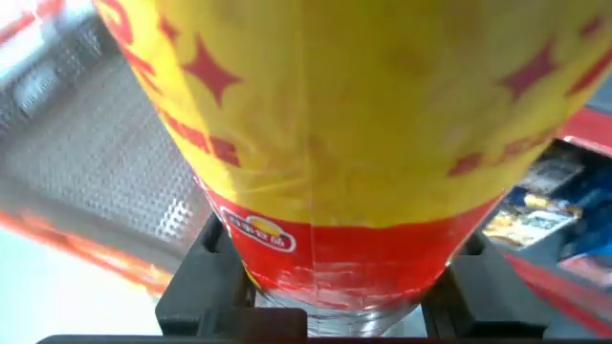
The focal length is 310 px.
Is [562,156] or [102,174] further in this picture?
[562,156]

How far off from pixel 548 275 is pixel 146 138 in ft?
2.738

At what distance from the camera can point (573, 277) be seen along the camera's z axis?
0.678 m

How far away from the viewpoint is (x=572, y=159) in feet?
2.083

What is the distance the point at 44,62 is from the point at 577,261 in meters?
1.042

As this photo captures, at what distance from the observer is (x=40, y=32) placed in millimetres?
484

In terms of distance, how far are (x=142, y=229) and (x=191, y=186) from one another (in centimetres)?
8.7

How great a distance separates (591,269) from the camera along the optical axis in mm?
658

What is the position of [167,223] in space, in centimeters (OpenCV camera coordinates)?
(-19.0, 6.6, 43.5)

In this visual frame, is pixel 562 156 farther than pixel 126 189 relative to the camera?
Yes

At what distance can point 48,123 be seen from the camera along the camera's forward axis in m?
0.498

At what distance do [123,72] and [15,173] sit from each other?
0.733 feet

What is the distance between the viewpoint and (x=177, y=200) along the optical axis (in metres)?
0.452

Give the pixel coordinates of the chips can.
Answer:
[363,124]

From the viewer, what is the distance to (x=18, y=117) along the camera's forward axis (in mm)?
468

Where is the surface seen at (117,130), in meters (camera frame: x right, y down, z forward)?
(-0.299, -0.071, 0.499)

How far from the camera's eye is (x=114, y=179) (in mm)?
464
